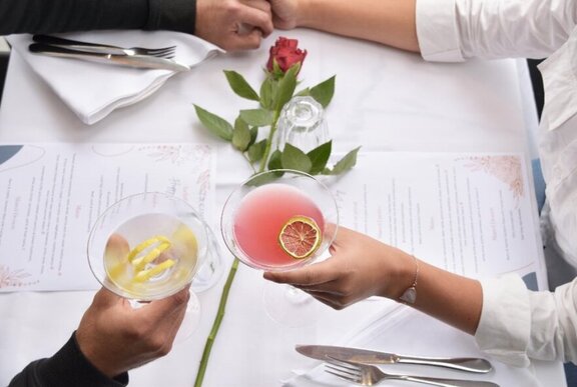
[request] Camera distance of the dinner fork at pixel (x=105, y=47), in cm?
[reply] around 115.6 centimetres
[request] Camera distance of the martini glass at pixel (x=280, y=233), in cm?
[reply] around 98.7 centimetres
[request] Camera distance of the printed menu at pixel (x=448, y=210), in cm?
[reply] around 109.1 centimetres
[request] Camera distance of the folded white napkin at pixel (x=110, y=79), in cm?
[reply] around 114.4 centimetres
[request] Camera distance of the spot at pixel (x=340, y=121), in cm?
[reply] around 115.0 centimetres
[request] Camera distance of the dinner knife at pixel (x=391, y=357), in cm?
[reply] around 100.9 centimetres
